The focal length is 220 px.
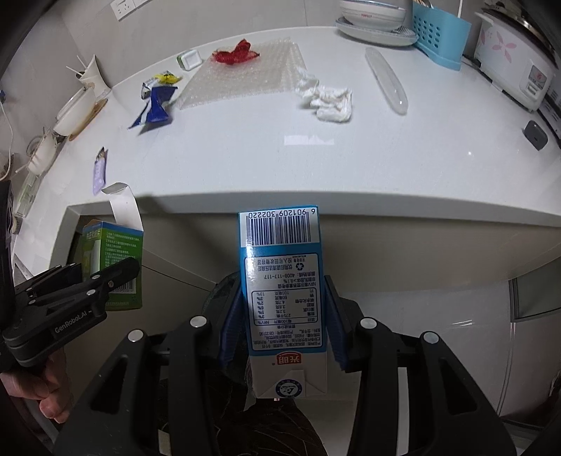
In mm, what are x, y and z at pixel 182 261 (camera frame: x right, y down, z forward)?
(-295, 92, 565)

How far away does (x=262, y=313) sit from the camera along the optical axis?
0.335ft

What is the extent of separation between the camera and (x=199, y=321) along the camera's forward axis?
73 mm

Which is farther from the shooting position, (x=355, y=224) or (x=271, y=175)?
(x=355, y=224)

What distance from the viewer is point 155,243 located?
425mm

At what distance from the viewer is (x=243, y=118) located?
0.713 feet

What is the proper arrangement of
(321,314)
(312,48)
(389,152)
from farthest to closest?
(312,48) → (389,152) → (321,314)

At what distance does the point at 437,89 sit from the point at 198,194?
0.363 metres

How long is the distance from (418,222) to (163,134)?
1.127 ft

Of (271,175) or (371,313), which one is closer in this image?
(271,175)

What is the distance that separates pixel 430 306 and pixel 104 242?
112.5 centimetres

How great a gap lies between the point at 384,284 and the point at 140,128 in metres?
0.703

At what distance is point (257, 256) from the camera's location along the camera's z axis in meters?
0.107

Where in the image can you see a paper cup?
(93, 77)

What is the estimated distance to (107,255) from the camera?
5.27 inches

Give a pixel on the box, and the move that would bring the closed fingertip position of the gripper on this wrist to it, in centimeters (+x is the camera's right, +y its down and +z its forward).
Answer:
(116, 253), offset (-14.6, -1.6, 1.4)

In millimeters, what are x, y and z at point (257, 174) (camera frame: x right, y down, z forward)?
(-24, -47, 180)

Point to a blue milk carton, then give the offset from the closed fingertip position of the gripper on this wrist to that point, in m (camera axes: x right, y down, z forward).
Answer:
(282, 290), offset (-0.002, -0.006, -0.025)

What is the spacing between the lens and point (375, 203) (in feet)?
0.558

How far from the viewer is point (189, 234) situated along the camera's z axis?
0.343 metres
